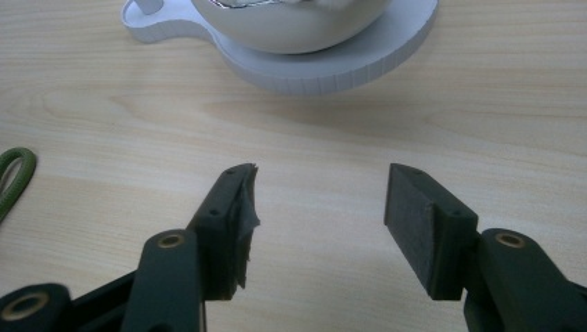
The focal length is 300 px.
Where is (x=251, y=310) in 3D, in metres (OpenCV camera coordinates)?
(-0.020, 0.070, 0.145)

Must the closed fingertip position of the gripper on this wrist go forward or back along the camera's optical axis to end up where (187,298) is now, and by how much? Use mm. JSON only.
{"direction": "back", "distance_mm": 60}

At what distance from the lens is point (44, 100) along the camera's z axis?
0.813 ft

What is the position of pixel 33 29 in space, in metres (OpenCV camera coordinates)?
(-0.259, -0.138, 0.300)

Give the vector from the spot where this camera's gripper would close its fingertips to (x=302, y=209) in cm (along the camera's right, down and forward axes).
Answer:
(-0.4, 1.5, 5.0)

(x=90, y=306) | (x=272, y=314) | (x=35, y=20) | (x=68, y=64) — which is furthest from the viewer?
(x=35, y=20)

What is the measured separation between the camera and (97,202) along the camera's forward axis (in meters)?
0.192

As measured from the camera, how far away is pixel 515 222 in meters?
0.138

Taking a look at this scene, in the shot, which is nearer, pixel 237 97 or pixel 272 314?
pixel 272 314

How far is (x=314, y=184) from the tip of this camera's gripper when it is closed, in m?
0.056

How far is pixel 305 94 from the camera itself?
0.641ft

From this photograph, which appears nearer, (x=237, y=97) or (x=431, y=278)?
(x=431, y=278)

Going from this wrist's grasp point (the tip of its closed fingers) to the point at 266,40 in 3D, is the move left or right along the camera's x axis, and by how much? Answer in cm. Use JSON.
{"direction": "left", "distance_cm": 2.3}

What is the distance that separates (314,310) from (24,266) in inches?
7.02

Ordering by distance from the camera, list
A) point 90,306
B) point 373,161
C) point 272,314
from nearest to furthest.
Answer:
1. point 90,306
2. point 272,314
3. point 373,161

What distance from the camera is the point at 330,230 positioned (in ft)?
0.508

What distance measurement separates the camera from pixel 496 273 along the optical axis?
0.195 feet

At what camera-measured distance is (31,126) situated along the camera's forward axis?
23.6cm

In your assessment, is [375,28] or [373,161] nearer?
[373,161]

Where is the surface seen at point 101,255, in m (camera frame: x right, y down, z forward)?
(-0.111, 0.052, 0.174)

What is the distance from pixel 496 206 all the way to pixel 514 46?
0.106 meters

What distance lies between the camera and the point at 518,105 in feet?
0.533

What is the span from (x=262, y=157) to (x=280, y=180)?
20 millimetres

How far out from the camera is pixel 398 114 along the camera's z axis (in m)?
0.176

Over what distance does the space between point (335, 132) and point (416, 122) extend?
4.6 centimetres

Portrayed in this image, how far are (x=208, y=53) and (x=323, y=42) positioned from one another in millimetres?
114

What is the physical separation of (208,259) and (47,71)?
29.6cm
